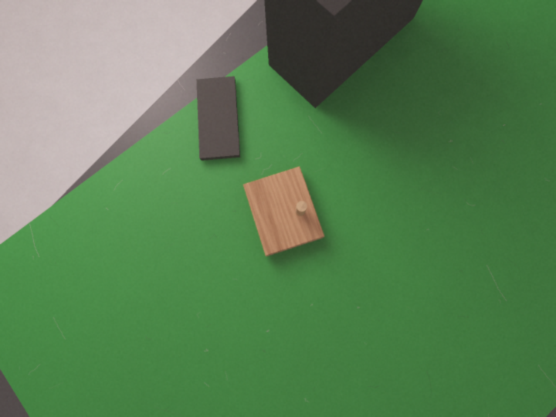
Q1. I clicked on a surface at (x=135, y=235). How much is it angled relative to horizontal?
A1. About 0°

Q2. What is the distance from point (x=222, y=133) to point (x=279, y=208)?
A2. About 8 centimeters

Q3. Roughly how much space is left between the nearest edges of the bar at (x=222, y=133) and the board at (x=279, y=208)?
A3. About 3 centimeters

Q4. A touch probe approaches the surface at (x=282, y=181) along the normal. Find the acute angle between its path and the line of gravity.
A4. About 0°

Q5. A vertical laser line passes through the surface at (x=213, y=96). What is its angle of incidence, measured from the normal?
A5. About 0°

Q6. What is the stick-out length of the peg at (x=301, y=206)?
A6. About 2 centimeters

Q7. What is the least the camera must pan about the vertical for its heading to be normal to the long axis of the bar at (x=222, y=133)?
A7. About 85°

